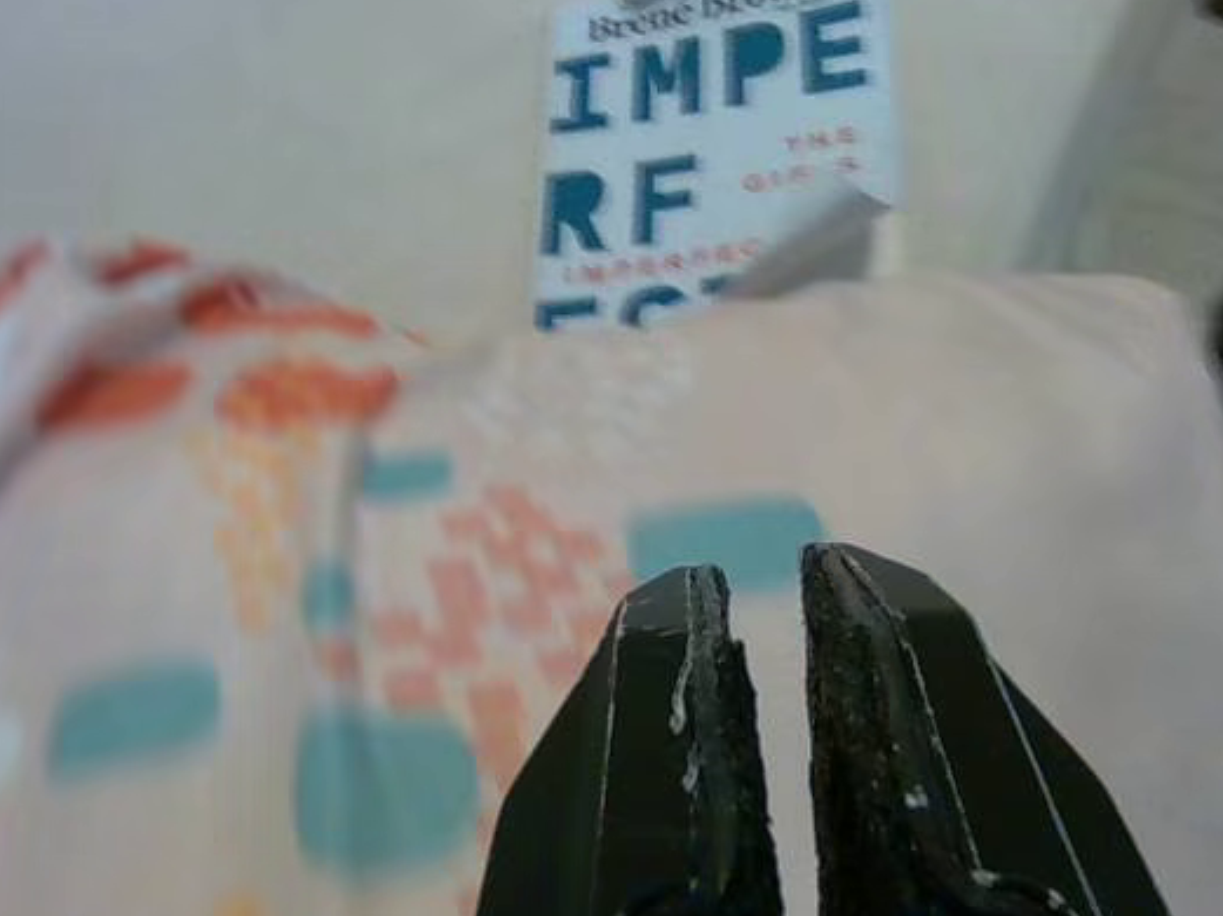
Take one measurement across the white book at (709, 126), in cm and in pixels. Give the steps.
Physical size ≈ 13.3 cm
Edge pixels: (545, 137), (892, 115)
Size in the image = √((892 − 545)² + (137 − 115)²) = 348 px
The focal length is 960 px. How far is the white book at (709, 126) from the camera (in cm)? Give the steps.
Depth = focal length × physical size / size in the image = 960 × 13.3 / 348 = 36.7 cm
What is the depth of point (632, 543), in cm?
19.2
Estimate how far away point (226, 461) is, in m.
0.199
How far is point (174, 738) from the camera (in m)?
0.156
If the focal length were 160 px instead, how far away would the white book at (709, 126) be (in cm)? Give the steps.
Depth = focal length × physical size / size in the image = 160 × 13.3 / 348 = 6.1 cm
